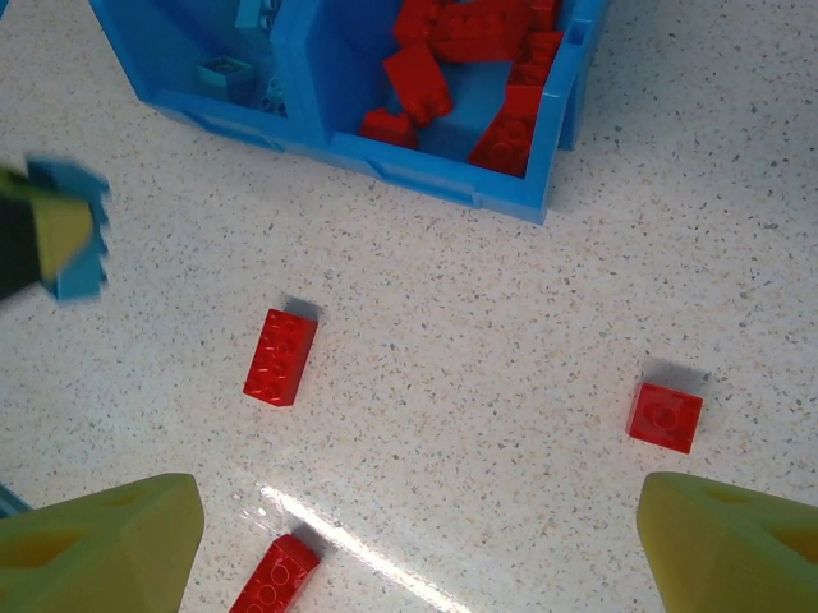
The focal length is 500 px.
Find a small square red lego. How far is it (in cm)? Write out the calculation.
Location: (662, 420)
Opposite edges: (657, 443), (671, 390)
Apparent span = √((671 - 657)² + (443 - 390)²) = 55 px
Actual span ≈ 3.1 cm
Distance from the camera = focal length · actual span / apparent span = 500 · 3.1 / 55 = 28.2 cm
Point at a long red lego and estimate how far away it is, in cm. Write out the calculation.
Location: (279, 360)
Opposite edges: (266, 401), (293, 316)
Apparent span = √((293 - 266)² + (401 - 316)²) = 89 px
Actual span ≈ 6.2 cm
Distance from the camera = focal length · actual span / apparent span = 500 · 6.2 / 89 = 34.8 cm
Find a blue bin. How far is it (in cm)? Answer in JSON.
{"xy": [330, 45], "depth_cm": 28.6}
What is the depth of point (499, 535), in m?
0.313
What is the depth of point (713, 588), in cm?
7.2
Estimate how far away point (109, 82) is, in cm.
45.2
